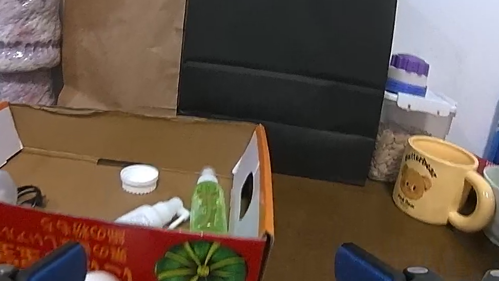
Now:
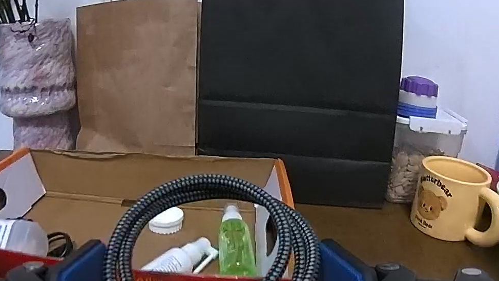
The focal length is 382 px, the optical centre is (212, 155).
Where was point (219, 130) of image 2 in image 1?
[202, 94]
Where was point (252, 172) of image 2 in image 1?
[232, 136]
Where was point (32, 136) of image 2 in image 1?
[13, 92]
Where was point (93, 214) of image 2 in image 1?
[67, 171]
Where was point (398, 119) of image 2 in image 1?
[386, 94]
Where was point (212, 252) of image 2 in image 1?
[184, 213]
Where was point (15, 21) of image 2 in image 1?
out of view
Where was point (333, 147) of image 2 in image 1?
[317, 118]
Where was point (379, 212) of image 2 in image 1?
[360, 189]
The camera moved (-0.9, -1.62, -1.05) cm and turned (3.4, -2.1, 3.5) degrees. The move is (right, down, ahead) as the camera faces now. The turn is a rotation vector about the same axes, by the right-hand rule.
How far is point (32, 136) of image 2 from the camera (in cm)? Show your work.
In image 1: (13, 92)
Lens distortion: too large to triangulate
Estimated depth ≈ 54.7 cm
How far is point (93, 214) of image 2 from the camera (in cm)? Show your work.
In image 1: (67, 171)
Lens distortion: too large to triangulate
Estimated depth ≈ 43.9 cm
